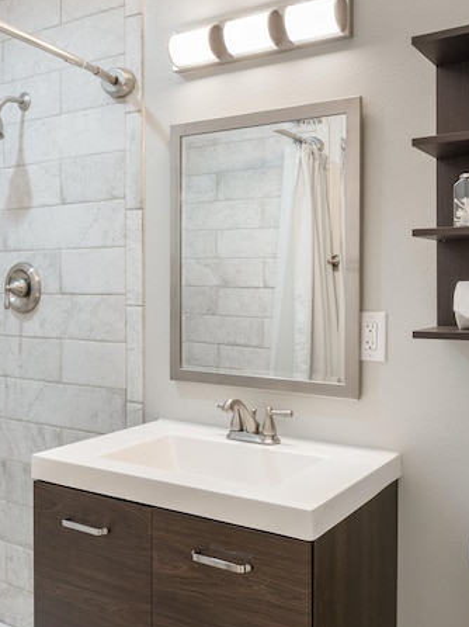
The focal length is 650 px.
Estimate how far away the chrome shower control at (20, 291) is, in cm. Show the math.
Opposite edges: (22, 261), (22, 314)
True span ≈ 19.9 cm
Apparent span = 314 - 261 = 53 px
Depth = focal length * true span / apparent span = 650 * 19.9 / 53 = 244.1 cm
